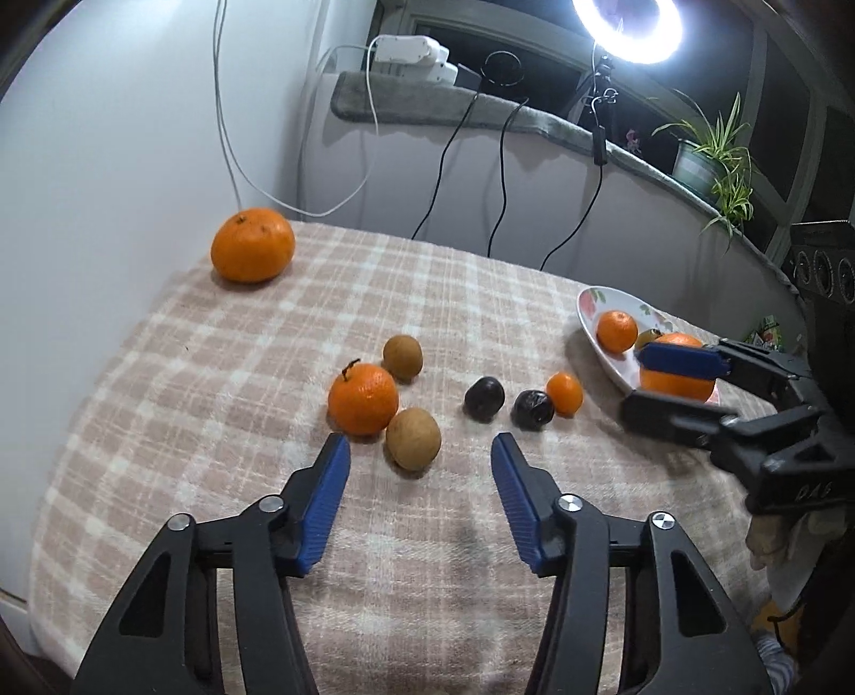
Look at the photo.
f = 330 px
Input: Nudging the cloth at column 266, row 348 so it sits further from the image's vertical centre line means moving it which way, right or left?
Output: Left
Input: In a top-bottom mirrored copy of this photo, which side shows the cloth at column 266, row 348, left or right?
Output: Left
